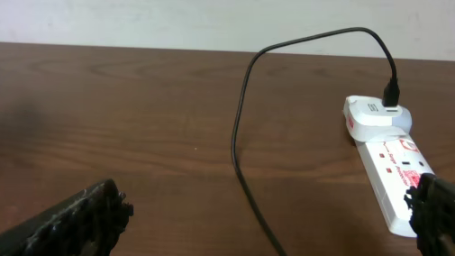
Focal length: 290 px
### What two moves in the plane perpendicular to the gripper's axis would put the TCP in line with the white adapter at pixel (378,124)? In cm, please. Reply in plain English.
The sideways and vertical offset from the gripper's axis to the white adapter at pixel (378,124) is 13.0 centimetres right and 9.2 centimetres down.

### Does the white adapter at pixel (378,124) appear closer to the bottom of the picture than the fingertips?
No.

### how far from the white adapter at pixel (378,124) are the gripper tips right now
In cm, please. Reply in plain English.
Straight-line range from the fingertips to the white adapter at pixel (378,124): 26.6 centimetres.

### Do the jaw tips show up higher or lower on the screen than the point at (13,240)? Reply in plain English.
The jaw tips are higher in the photo.

